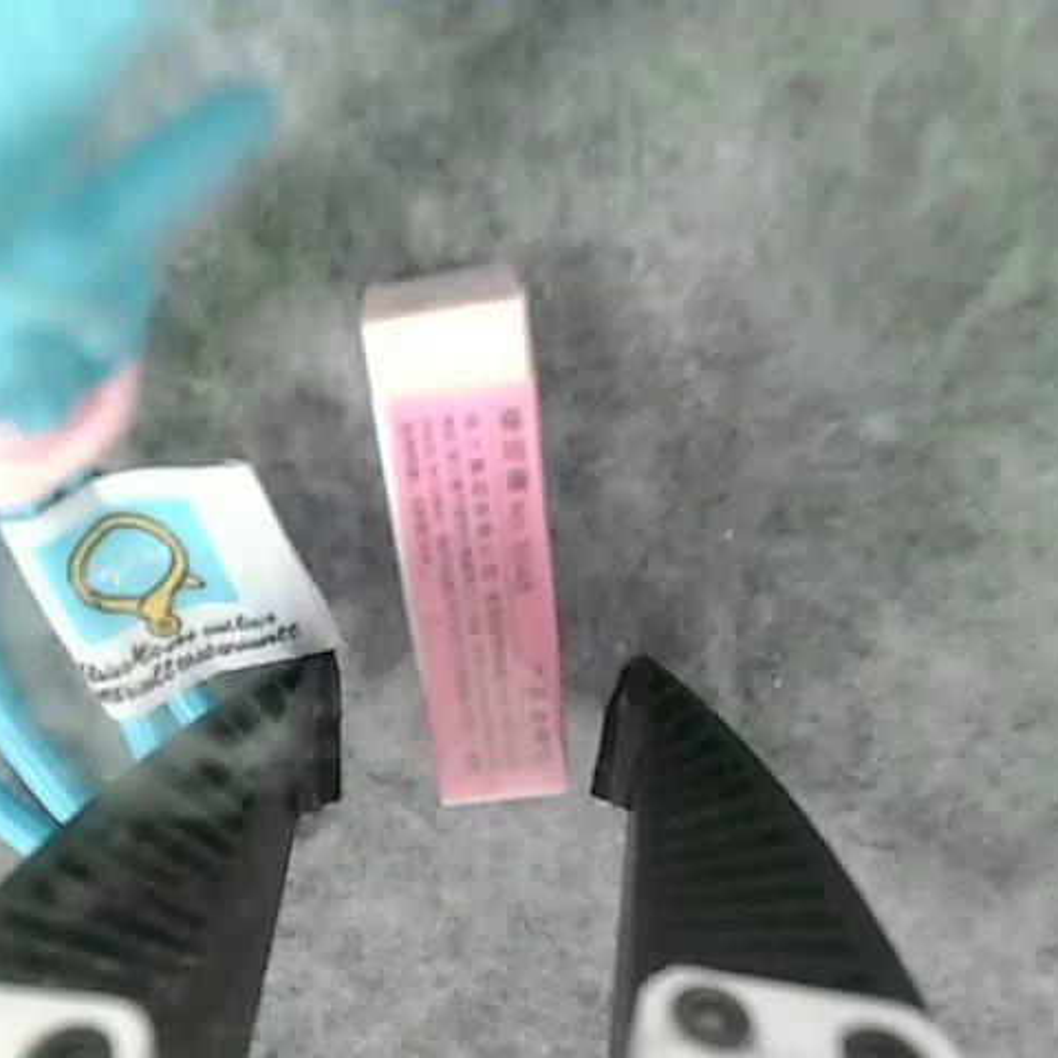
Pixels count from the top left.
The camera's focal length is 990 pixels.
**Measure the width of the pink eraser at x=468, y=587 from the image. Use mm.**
16

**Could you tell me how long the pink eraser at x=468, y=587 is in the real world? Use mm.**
63

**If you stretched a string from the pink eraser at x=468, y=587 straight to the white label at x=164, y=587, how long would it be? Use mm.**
35

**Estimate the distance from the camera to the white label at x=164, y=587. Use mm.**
114

